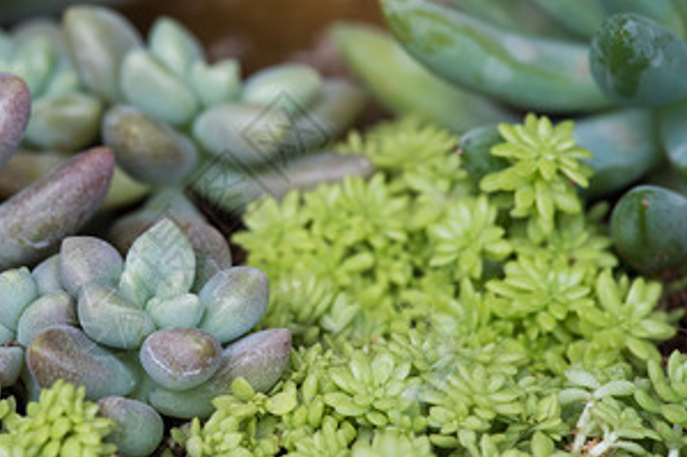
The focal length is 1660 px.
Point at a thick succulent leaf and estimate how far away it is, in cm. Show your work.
Location: (492, 56)
Opposite edges: (384, 14), (607, 102)
Apparent size = sqrt((607 - 384)^2 + (102 - 14)^2) = 240 px
Actual size ≈ 3.5 cm
Depth = focal length * actual size / apparent size = 1660 * 3.5 / 240 = 24.2 cm
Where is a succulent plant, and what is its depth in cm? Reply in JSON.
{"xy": [122, 327], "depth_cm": 20.2}
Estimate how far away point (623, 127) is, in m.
0.24
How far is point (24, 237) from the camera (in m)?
0.22
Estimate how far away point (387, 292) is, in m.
0.24
